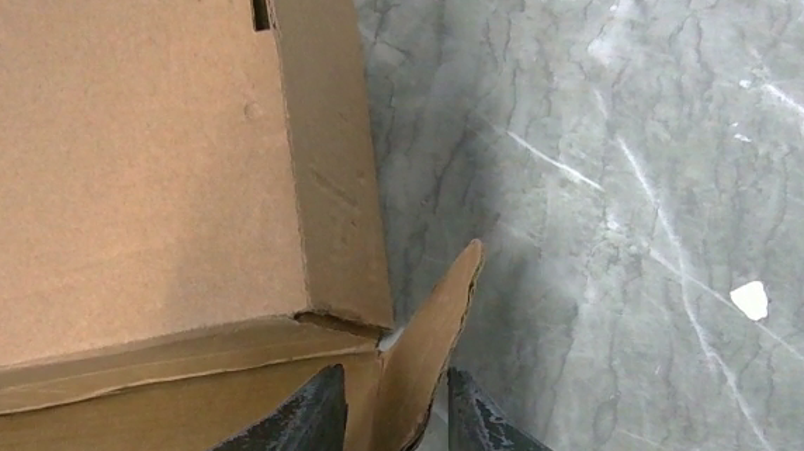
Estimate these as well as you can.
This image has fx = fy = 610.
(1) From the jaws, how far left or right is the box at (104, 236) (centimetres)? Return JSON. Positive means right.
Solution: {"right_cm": -6.2}
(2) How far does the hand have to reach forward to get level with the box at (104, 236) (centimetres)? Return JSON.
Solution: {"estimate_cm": 1.3}
